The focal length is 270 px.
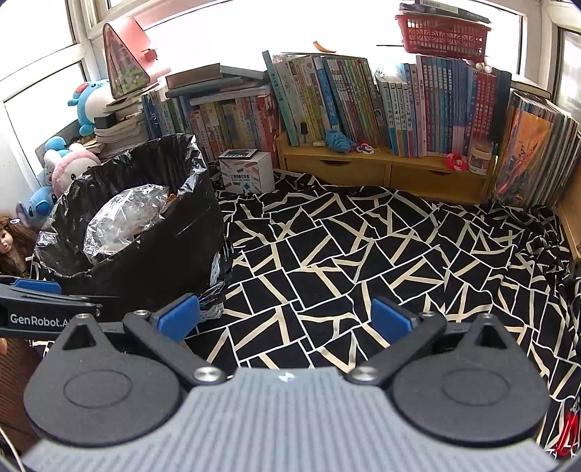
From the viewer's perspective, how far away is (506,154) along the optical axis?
1.348 feet

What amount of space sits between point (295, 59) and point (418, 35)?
27.6 cm

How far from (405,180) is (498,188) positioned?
228 mm

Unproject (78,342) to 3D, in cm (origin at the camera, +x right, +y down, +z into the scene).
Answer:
(-6.6, 3.6, 6.2)

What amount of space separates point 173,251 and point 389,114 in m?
0.487

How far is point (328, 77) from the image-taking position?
0.525 m

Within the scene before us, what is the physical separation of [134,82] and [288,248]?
0.632 meters

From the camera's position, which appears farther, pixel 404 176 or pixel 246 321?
pixel 404 176

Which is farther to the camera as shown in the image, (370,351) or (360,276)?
(360,276)

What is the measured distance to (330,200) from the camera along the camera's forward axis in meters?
0.598

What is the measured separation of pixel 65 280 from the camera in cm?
19.0

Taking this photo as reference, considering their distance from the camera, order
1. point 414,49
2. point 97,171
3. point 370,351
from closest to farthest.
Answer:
point 370,351 < point 97,171 < point 414,49

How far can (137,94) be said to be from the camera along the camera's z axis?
0.595m

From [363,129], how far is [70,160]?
0.769m

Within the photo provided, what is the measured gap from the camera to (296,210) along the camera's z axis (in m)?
0.585

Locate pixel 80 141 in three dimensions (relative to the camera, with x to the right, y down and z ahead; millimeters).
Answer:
(-694, -302, 681)

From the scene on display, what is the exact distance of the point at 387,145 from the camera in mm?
586

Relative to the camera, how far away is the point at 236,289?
1.480 ft

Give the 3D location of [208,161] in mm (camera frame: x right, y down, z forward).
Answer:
(-212, -191, 701)

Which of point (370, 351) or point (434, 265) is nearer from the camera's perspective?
point (370, 351)

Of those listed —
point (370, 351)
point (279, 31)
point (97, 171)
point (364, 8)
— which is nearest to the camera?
point (370, 351)

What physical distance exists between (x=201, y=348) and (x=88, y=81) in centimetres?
104.2

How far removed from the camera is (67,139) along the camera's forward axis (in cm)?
66.5
